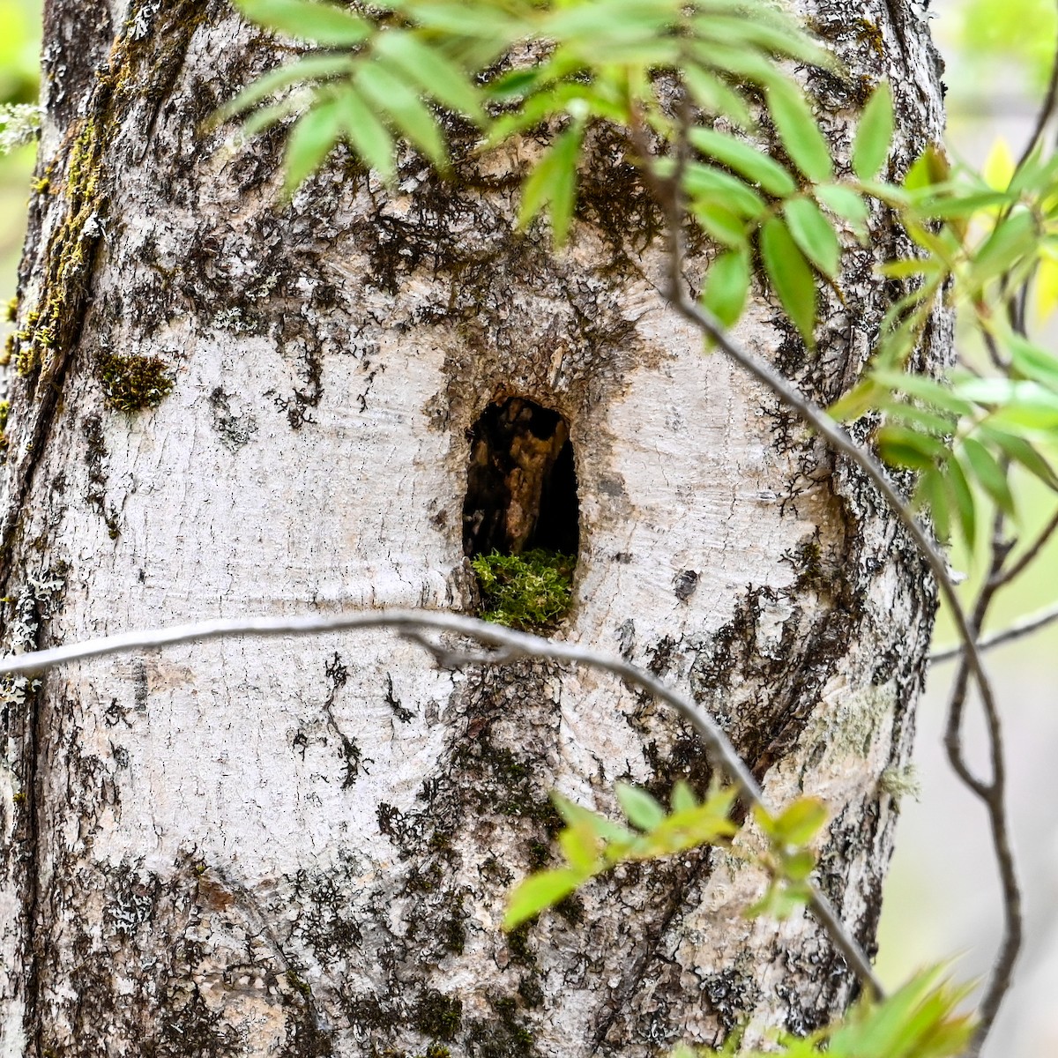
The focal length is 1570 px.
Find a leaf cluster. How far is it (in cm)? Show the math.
Location: (620, 841)
Opposite edges: (508, 900), (732, 793)
Size in the image = √((732 − 508)² + (900 − 793)²) = 248 px
Actual size ≈ 8.2 cm
Depth = focal length × actual size / size in the image = 1570 × 8.2 / 248 = 51.9 cm
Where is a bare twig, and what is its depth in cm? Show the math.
Location: (937, 571)
Opposite edges: (683, 133), (1007, 984)
Size in the image = √((1007 − 683)² + (984 − 133)²) = 911 px
Actual size ≈ 31.8 cm
Depth = focal length × actual size / size in the image = 1570 × 31.8 / 911 = 54.8 cm
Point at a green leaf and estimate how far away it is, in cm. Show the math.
Location: (789, 276)
Opposite edges: (769, 219), (814, 344)
Size in the image = √((814 − 769)² + (344 − 219)²) = 133 px
Actual size ≈ 4.7 cm
Depth = focal length × actual size / size in the image = 1570 × 4.7 / 133 = 55.5 cm
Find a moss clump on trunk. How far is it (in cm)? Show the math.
Location: (525, 587)
Opposite edges: (480, 588), (571, 585)
Size in the image = √((571 − 480)² + (588 − 585)²) = 91 px
Actual size ≈ 4.4 cm
Depth = focal length × actual size / size in the image = 1570 × 4.4 / 91 = 75.9 cm
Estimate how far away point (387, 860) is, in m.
0.704
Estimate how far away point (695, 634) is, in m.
0.705
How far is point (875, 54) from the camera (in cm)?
69.8
